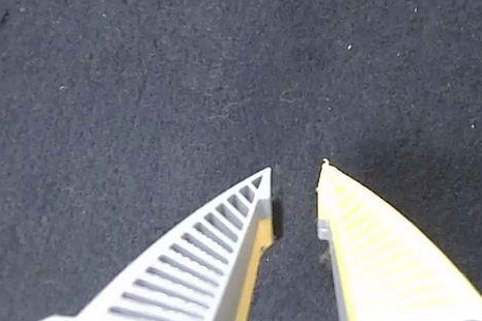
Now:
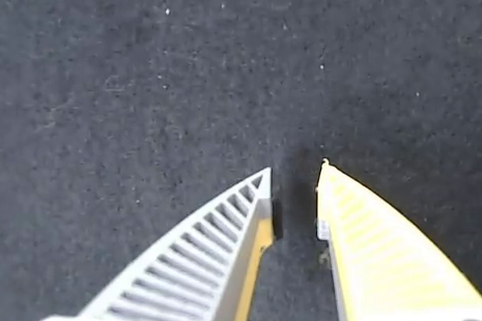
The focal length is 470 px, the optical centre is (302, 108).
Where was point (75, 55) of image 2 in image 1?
[260, 64]
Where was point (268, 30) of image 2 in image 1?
[433, 84]
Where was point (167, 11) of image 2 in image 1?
[348, 47]
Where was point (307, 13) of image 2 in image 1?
[470, 78]
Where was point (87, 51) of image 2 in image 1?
[271, 63]
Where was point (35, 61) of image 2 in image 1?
[225, 61]
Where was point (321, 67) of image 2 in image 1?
[472, 126]
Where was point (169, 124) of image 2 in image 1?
[324, 141]
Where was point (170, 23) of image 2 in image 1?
[349, 57]
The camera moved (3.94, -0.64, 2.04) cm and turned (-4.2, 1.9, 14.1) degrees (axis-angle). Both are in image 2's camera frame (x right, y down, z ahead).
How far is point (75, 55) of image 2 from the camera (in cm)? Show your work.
Match in image 1: (260, 64)
Lens distortion: small
Without the rotation = (260, 64) rotated by (4.2, -1.9, -14.1) degrees = (230, 43)
Shift in x = 230 - 75 = 155 px
Pixels from centre = 230 - 302 = -72 px
Depth = (focal length * move right - pixels from centre * move ahead) / shift = (470 * 3.94 - (-72) * 2.04) / 155 = (1851.8 - (-146.88)) / 155 = 1998.68 / 155 = 12.9 cm
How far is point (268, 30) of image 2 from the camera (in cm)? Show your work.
Match in image 1: (433, 84)
Lens distortion: small
Without the rotation = (433, 84) rotated by (4.2, -1.9, -14.1) degrees = (404, 21)
Shift in x = 404 - 268 = 136 px
Pixels from centre = 404 - 302 = 102 px
Depth = (focal length * move right - pixels from centre * move ahead) / shift = (470 * 3.94 - 102 * 2.04) / 136 = (1851.8 - 208.08) / 136 = 1643.72 / 136 = 12.1 cm
